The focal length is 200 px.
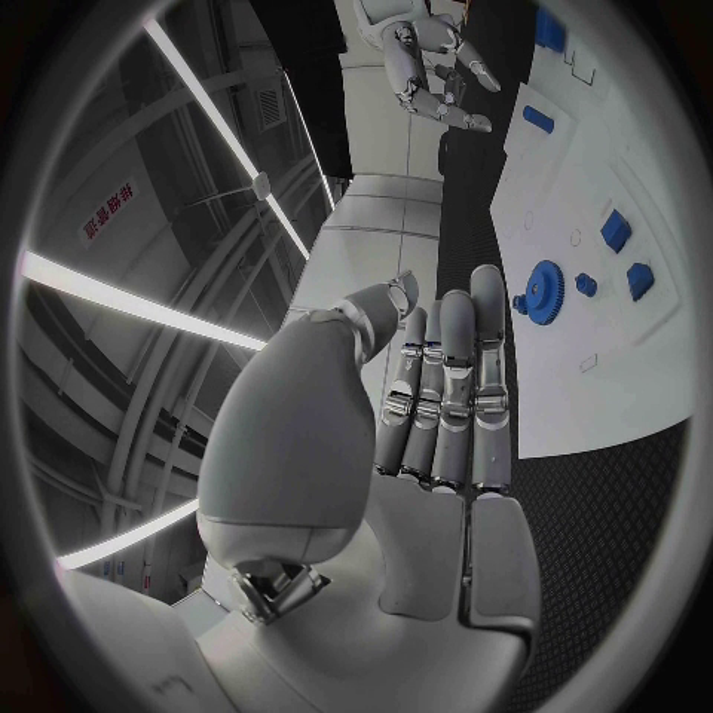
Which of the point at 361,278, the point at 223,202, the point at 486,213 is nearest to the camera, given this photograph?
the point at 486,213

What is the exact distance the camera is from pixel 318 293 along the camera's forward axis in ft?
5.211

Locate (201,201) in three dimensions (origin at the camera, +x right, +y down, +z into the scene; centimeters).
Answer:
(-188.4, -147.8, 166.5)

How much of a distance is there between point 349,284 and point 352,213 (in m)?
0.869

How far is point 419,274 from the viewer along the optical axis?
4.879ft

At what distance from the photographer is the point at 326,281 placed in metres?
1.626

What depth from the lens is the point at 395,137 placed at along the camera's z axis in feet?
4.397

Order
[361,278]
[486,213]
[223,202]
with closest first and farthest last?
[486,213] < [361,278] < [223,202]

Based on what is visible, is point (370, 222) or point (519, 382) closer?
point (519, 382)

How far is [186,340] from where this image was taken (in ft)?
5.524

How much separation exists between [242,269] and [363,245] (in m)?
1.556

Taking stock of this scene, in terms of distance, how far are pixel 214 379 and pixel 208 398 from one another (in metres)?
0.209

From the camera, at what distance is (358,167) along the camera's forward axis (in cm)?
169.4

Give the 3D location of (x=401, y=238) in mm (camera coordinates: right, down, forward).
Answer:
(371, -861, 1685)

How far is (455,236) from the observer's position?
61.1 centimetres

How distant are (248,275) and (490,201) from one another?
2575mm

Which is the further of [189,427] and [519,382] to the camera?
[189,427]

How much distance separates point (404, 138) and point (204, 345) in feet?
8.634

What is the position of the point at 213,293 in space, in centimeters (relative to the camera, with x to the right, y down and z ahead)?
(-162.8, -56.6, 183.6)

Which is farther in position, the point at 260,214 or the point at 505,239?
the point at 260,214

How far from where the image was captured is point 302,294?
1612mm

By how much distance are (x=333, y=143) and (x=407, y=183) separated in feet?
3.248

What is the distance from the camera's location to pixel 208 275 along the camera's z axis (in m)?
1.752
